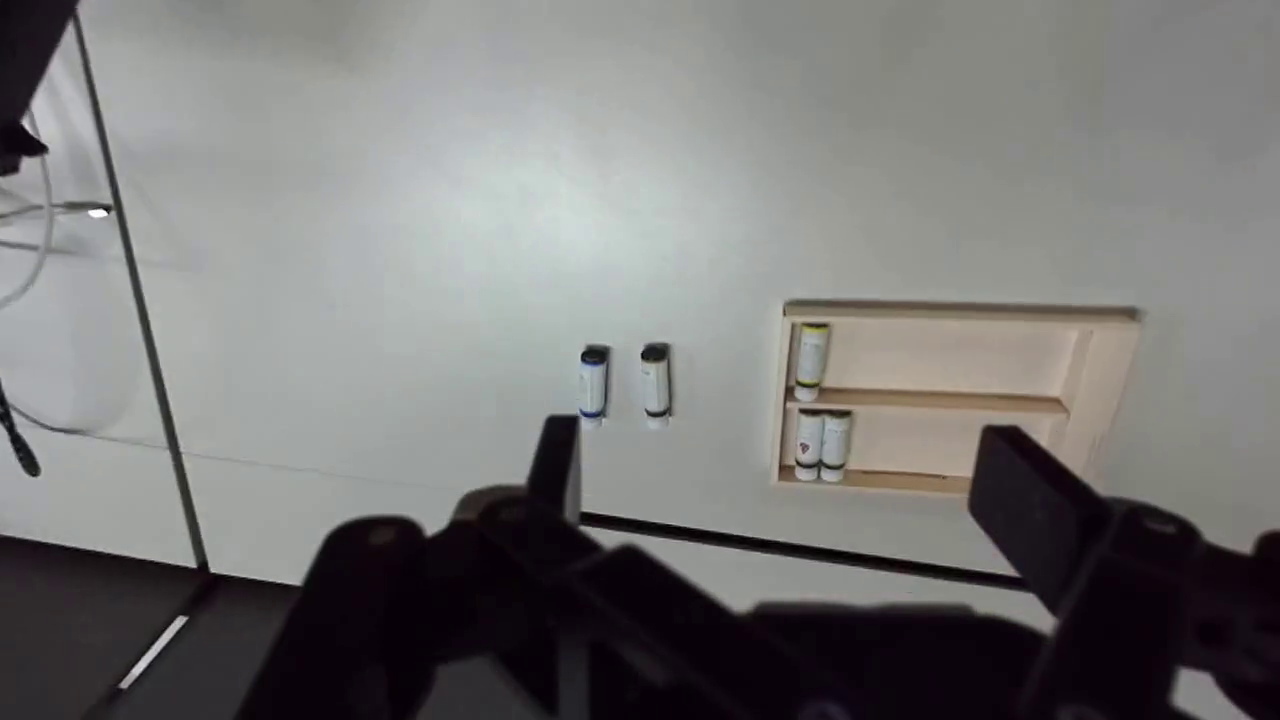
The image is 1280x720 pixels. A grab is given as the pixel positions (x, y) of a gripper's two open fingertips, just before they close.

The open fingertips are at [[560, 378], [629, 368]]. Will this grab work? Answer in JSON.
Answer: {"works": true}

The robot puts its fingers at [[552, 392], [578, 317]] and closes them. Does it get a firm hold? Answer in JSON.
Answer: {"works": false, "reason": "misses"}

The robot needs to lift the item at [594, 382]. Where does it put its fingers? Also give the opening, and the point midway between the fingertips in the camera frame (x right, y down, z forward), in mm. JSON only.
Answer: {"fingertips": [[572, 379], [617, 383]], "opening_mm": 43, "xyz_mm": [-47, 17, 698]}

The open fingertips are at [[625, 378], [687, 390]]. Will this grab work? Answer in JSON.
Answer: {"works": true}

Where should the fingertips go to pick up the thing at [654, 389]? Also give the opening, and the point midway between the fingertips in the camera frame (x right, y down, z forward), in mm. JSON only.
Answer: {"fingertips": [[633, 381], [679, 382]], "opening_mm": 43, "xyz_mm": [12, 17, 691]}

